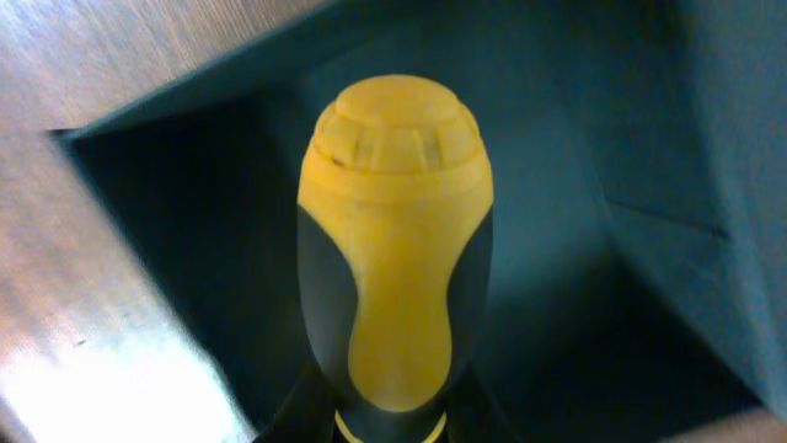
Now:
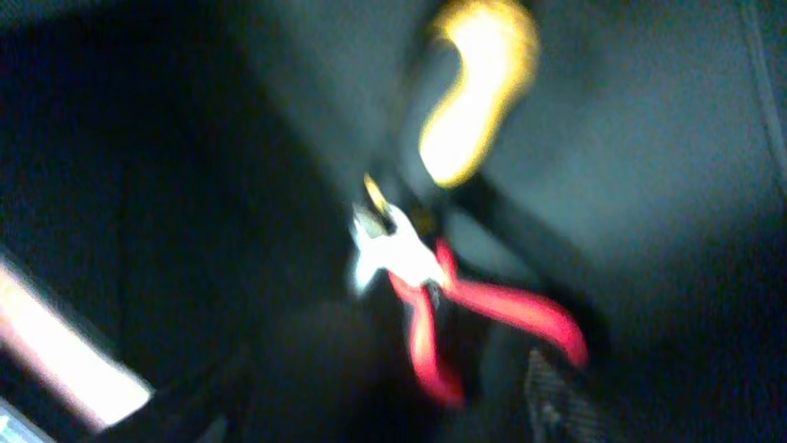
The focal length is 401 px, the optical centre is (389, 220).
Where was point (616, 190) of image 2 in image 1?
[526, 246]
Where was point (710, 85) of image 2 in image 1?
[574, 184]
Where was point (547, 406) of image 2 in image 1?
on the gripper
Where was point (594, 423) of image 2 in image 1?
on the gripper
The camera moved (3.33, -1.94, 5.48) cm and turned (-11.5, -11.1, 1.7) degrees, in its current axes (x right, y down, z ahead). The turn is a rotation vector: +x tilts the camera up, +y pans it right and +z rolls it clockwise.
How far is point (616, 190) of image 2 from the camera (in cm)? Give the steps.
Same point in image 1: (526, 246)
Lens distortion: small
Corrected for the turn = (526, 246) rotated by (11.5, 11.1, -1.7) degrees = (622, 158)
Disparity in y = 158 - 190 = -32 px
Pixels from centre = 158 - 220 = -62 px
Depth = (focal length * move down - pixels from centre * move ahead) / disparity = (401 * (-1.94) - (-62) * 5.48) / (-32) = (-777.94 - (-339.76)) / (-32) = -438.18 / (-32) = 13.7 cm
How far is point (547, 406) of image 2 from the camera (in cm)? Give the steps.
Same point in image 1: it moves with the camera, so can't triangulate
Depth ~ 8.2 cm
